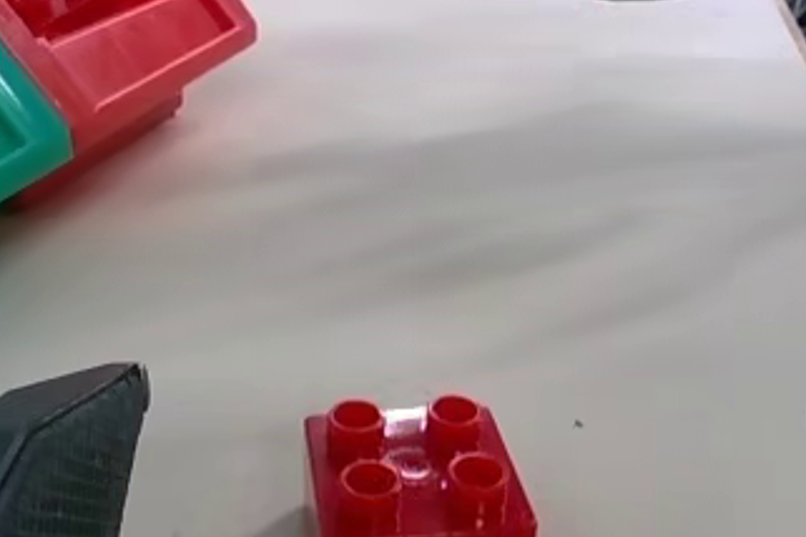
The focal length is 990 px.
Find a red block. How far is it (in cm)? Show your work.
Position in the image: (418, 495)
Opposite edges: (314, 520), (529, 501)
Span in the image = √((529 - 314)² + (520 - 501)²) = 216 px
True span ≈ 3.3 cm
Depth = focal length · true span / span in the image = 990 · 3.3 / 216 = 15.1 cm
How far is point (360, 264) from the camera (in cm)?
25.7
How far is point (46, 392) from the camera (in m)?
0.086
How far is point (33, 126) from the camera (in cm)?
23.7
